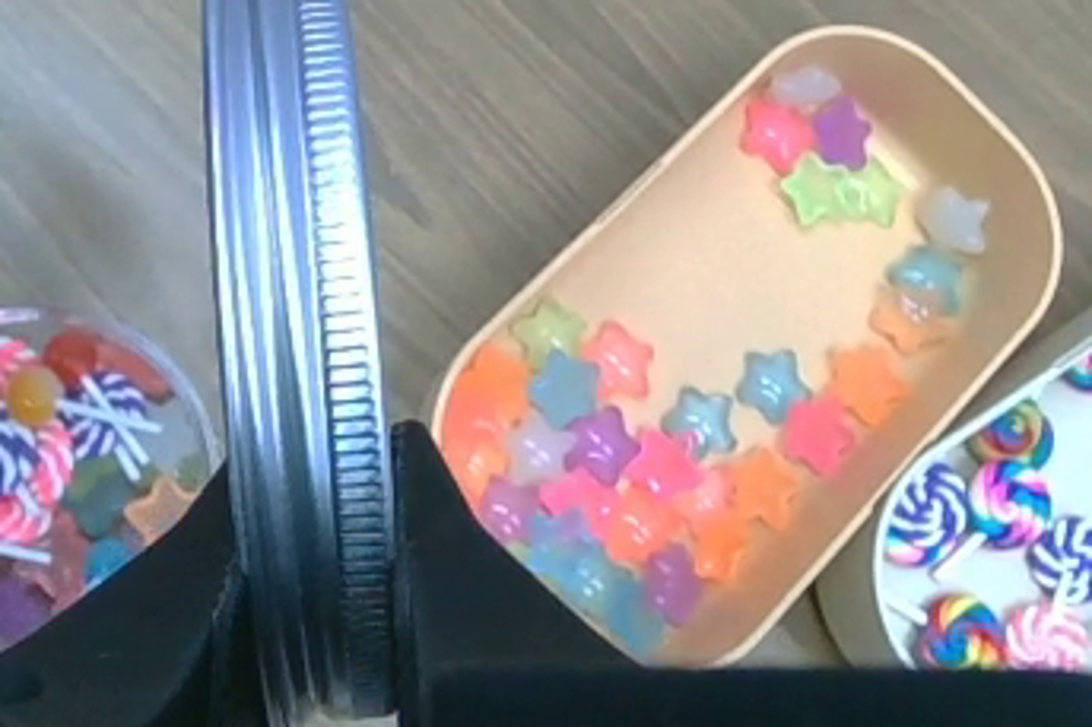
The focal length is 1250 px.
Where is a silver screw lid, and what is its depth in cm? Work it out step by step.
Position in the image: (293, 249)
Edge pixels: (219, 332), (377, 318)
Size in pixels = sqrt((377 - 219)^2 + (332 - 318)^2) = 159 px
True size ≈ 1.2 cm
Depth = focal length * true size / size in pixels = 1250 * 1.2 / 159 = 9.4 cm
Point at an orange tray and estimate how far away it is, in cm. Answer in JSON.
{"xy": [703, 261], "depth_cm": 36.4}
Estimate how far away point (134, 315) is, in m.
0.344
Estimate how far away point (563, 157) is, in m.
0.370
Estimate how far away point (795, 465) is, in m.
0.352
